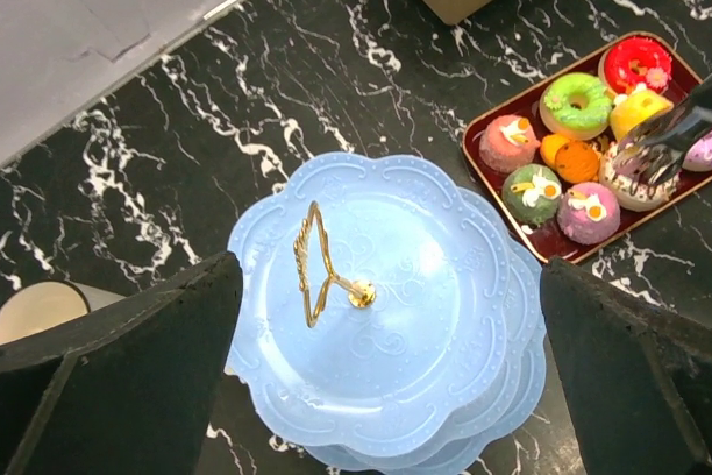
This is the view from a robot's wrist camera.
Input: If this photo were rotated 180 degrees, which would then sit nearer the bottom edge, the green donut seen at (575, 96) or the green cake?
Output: The green donut
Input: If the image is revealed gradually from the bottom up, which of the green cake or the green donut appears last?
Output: The green donut
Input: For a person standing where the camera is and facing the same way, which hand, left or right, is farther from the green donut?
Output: Left
